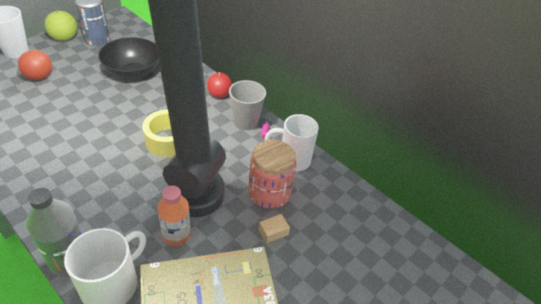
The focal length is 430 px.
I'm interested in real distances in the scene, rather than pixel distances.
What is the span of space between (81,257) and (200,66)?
1.191 ft

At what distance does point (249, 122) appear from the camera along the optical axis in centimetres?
99.4

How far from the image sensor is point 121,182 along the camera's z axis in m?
0.878

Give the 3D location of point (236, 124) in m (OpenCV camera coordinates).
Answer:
(-0.078, -0.064, 1.012)

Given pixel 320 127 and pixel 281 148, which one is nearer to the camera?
pixel 281 148

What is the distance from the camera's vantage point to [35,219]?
0.633 m

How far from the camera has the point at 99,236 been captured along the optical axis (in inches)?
27.32

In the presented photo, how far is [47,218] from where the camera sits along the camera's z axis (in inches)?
24.95

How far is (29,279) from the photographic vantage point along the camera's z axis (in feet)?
4.929

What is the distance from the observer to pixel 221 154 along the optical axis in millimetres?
807

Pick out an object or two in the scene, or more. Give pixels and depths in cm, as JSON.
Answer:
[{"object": "bowl", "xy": [129, 57], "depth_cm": 115.7}, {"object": "mug", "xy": [101, 262], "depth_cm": 74.6}, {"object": "jar", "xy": [272, 174], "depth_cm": 79.1}, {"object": "bottle", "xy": [52, 228], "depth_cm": 64.0}]

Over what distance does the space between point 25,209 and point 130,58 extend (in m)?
0.503

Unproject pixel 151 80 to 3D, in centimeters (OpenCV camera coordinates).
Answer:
(-30.7, -18.4, 111.4)

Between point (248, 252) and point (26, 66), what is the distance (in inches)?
28.34

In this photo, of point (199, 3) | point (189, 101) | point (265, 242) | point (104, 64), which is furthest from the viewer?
point (199, 3)

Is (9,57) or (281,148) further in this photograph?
(9,57)

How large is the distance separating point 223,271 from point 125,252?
0.546 ft

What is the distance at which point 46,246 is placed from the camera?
0.659m
